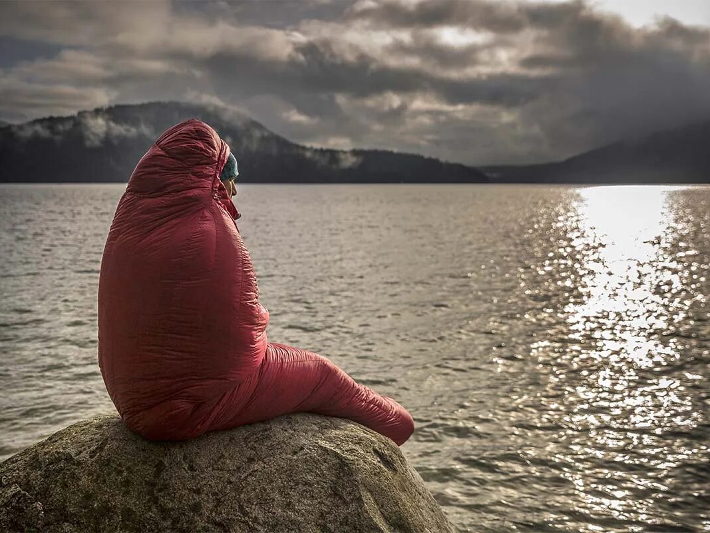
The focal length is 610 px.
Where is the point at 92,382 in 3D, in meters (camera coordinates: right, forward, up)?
(-4.98, 11.69, -2.19)

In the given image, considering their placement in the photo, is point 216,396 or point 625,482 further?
point 625,482

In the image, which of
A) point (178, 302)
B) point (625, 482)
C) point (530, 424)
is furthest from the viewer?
point (530, 424)

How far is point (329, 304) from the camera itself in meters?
19.8

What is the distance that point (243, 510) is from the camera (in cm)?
408

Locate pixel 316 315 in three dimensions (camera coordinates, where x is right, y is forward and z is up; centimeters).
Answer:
(-113, 1803, -144)

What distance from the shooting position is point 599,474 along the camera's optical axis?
860 centimetres

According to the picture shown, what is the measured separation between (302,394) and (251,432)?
1.57 ft

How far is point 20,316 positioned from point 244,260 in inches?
614

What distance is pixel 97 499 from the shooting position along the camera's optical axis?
4057 mm

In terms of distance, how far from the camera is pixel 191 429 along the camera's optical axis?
4242 mm

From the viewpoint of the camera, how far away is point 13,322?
16329mm

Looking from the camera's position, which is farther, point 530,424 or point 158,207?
point 530,424

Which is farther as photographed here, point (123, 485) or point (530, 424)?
point (530, 424)

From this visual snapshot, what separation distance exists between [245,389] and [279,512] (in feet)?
2.81

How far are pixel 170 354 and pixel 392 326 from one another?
1321cm

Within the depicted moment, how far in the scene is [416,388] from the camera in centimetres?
1191

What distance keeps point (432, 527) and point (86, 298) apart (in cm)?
1788

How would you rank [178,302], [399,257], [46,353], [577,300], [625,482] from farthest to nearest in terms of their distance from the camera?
[399,257]
[577,300]
[46,353]
[625,482]
[178,302]

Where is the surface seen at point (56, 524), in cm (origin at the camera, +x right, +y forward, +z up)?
(-193, 398, -166)

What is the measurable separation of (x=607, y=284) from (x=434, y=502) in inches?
914

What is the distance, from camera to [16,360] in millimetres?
12942

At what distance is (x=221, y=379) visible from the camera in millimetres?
4166
